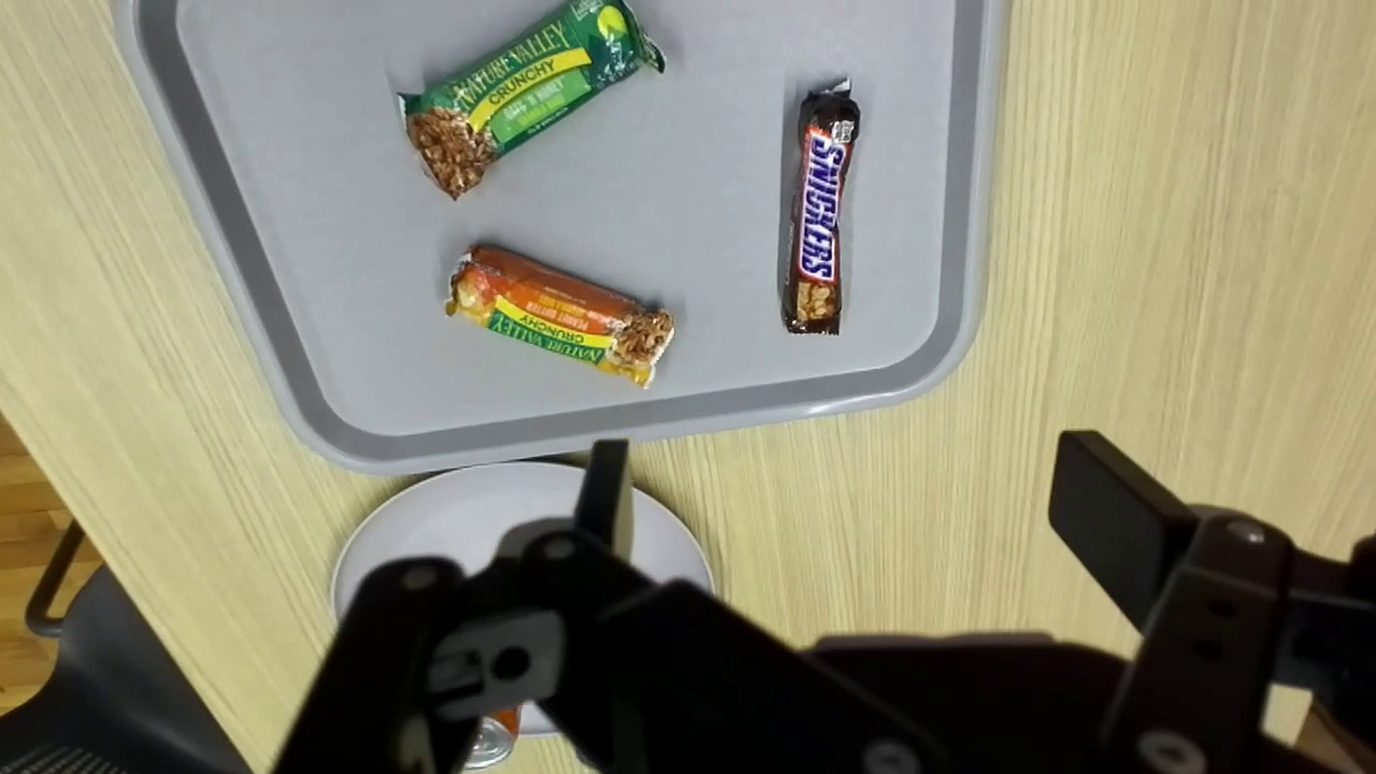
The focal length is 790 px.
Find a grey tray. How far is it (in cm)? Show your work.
Pixel: (710, 173)
Opposite edges: (204, 237), (984, 237)
Size in the image = 984 − 204 = 780 px
Real size ≈ 41.5 cm
Distance = focal length × real size / size in the image = 790 × 41.5 / 780 = 42.0 cm
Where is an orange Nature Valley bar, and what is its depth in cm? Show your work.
Pixel: (559, 316)
Opposite edges: (454, 273), (663, 352)
Size in the image = √((663 − 454)² + (352 − 273)²) = 223 px
Real size ≈ 12.2 cm
Distance = focal length × real size / size in the image = 790 × 12.2 / 223 = 43.2 cm
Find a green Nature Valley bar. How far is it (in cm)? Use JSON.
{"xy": [532, 90], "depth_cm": 37.3}
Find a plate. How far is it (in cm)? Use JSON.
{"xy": [667, 538], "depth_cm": 54.4}
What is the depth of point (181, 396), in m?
0.47
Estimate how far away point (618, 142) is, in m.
0.41
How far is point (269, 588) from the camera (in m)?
0.54
